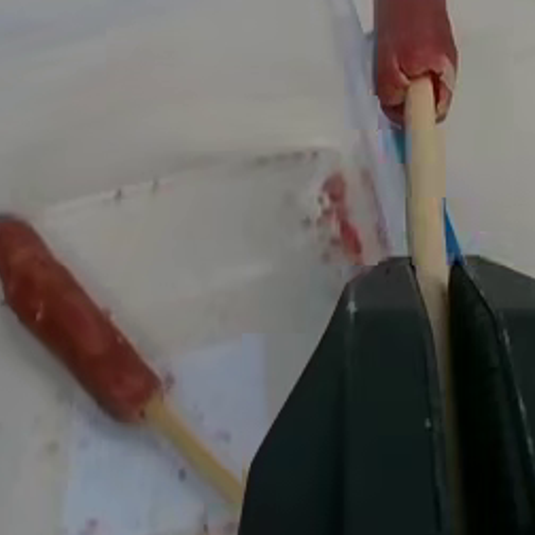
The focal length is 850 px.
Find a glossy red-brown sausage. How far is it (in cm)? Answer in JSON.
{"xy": [45, 296], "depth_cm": 22.1}
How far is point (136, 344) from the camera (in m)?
0.218
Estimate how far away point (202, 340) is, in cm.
21.6
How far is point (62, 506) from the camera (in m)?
0.194
